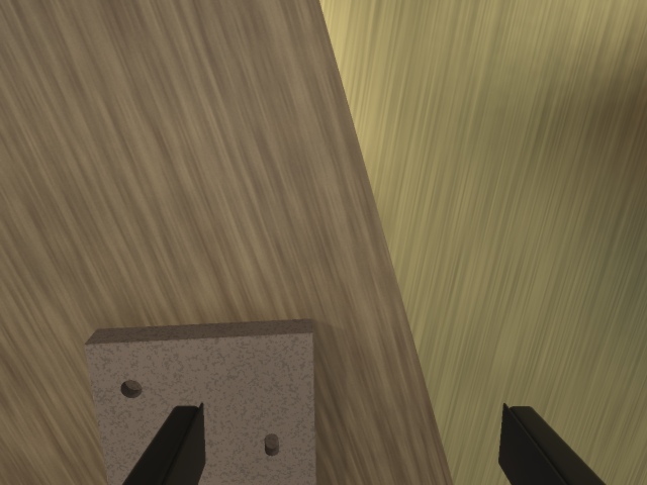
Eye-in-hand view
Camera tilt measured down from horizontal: 73°
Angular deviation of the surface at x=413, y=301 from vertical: 90°
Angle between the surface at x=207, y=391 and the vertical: 90°
